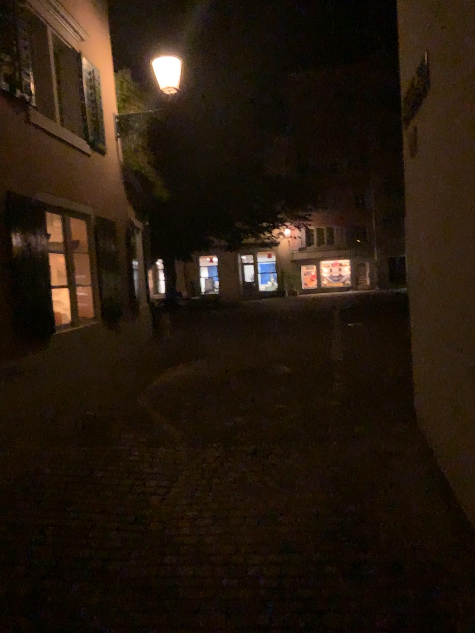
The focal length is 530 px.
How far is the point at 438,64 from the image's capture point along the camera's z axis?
2.55m

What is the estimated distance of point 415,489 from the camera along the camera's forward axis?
3.22 meters

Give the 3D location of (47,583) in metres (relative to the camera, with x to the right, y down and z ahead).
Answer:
(-0.94, 1.36, 2.63)

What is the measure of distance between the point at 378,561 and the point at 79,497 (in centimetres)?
203

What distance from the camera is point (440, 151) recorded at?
8.87ft

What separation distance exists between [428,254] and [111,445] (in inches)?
117

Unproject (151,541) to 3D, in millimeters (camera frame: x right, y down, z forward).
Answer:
(-480, 1302, 2975)

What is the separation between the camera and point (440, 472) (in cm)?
318

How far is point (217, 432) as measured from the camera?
186 inches

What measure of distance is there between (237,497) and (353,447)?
110cm

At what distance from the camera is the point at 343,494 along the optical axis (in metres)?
3.27

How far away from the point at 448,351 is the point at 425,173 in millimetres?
1001

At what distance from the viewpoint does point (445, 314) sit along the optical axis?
300 centimetres

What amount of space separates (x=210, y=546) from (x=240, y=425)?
205cm

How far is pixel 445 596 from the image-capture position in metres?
2.27

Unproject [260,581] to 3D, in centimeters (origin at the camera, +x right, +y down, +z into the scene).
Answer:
(11, 128, 251)

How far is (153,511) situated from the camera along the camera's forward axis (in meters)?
3.33
